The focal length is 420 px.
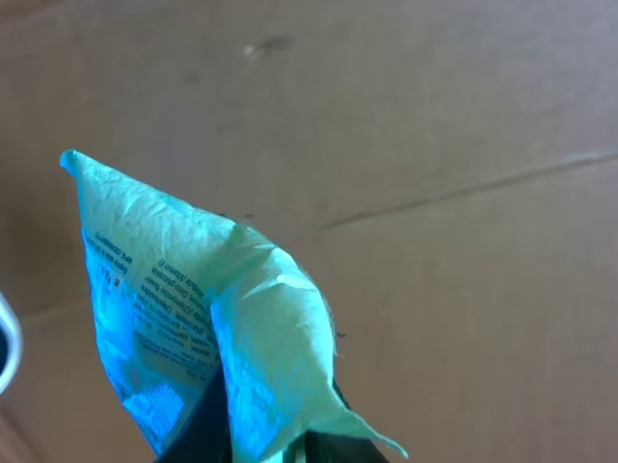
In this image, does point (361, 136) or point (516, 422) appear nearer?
point (361, 136)

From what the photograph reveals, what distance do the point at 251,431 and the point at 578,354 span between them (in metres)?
0.279

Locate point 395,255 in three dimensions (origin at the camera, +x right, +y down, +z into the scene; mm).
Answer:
(49, 13, 243)

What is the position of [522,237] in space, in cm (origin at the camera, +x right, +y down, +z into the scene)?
(11.9, 0.3, 24.5)

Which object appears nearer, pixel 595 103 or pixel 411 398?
pixel 595 103

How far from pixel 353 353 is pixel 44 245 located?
19.4 cm

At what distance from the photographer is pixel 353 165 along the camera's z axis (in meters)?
0.222

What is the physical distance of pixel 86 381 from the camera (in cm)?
25.5

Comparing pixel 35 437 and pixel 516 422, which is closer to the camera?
pixel 35 437

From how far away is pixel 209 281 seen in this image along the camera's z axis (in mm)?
90

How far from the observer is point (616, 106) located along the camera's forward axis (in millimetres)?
221

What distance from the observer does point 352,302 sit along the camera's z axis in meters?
0.251

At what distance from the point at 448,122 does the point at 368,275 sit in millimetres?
93

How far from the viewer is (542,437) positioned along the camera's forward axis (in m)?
0.303

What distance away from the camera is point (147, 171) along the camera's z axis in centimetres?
21.4

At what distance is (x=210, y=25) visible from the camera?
0.639ft

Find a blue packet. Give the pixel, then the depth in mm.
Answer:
(173, 296), 91 mm

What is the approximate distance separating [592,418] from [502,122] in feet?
0.719
